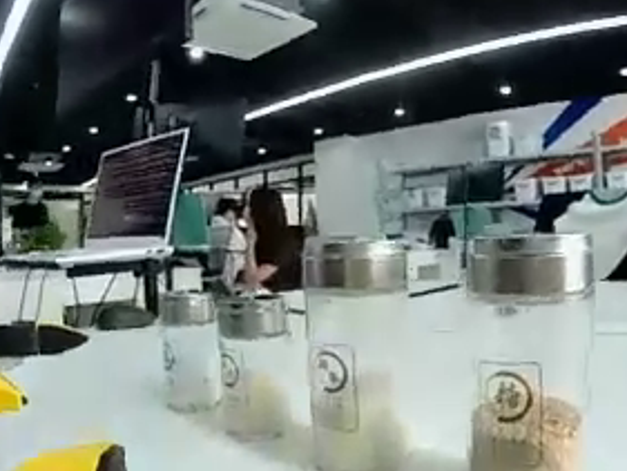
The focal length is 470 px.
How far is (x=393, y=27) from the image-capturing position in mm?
4143

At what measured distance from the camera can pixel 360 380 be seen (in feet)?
0.700

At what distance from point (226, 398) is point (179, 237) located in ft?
6.084

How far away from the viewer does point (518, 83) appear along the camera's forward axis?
5.083m

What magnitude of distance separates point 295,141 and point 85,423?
5.917m

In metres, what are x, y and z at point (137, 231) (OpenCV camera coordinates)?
(-0.364, -0.010, 0.924)

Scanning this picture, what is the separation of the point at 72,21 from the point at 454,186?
3623mm

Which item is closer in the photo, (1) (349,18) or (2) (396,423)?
(2) (396,423)

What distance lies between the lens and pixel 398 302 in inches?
8.86

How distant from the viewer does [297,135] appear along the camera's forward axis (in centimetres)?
603.6

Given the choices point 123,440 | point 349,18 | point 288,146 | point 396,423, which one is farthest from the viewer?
point 288,146

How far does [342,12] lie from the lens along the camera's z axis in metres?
3.877

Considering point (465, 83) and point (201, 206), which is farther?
point (465, 83)

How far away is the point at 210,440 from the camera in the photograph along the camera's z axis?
0.895ft

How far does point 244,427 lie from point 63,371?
0.872 ft

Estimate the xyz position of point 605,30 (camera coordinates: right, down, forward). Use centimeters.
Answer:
(279.8, -208.1, 367.7)

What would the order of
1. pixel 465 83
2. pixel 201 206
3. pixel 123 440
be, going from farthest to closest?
pixel 465 83 > pixel 201 206 > pixel 123 440

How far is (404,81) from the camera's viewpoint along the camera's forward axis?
5243mm

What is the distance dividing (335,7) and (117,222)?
3.490m

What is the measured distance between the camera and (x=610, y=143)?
14.134 feet

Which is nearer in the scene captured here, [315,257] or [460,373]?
[315,257]

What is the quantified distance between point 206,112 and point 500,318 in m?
2.190

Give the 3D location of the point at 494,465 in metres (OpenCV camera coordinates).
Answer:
(0.069, 0.092, 0.161)
